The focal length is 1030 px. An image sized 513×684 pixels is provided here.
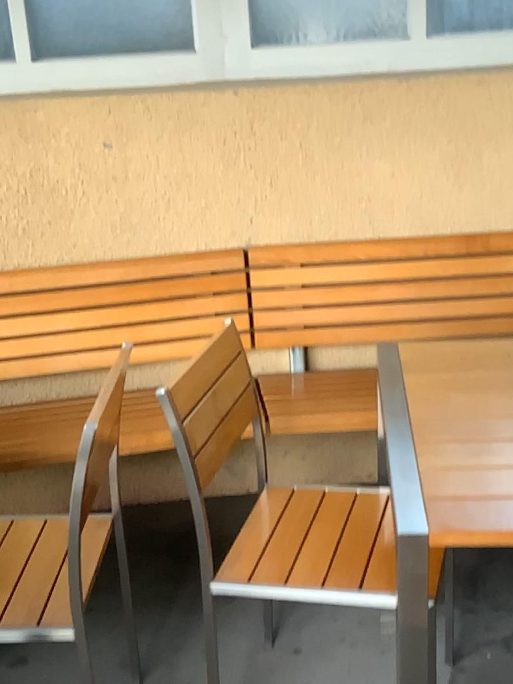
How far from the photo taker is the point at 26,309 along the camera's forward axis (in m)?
2.95

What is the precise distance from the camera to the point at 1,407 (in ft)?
8.94

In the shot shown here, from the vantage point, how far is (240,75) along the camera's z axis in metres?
2.97

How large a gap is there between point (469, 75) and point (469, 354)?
103cm

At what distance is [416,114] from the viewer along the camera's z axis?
118 inches

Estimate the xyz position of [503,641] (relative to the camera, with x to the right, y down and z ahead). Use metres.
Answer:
(0.60, 0.73, 2.47)

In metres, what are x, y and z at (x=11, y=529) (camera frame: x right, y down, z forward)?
(-0.54, 0.41, 2.27)

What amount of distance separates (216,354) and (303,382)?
0.59 meters

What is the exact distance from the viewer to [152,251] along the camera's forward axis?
304 centimetres

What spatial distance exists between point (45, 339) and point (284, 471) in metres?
0.82

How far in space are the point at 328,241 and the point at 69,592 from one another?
1.45 m

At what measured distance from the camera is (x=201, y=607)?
2732 mm

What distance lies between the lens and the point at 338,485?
3.07 metres

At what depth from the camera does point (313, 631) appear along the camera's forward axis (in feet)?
8.52

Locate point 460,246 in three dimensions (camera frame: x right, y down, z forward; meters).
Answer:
(0.61, -0.28, 3.07)

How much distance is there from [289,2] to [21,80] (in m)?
0.81

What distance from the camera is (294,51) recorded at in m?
3.07
